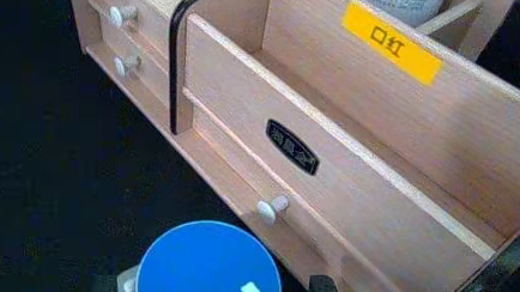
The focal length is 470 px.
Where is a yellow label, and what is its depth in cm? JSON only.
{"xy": [381, 36], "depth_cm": 20.7}
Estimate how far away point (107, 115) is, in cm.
30.6
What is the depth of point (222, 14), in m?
0.242
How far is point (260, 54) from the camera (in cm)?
27.9
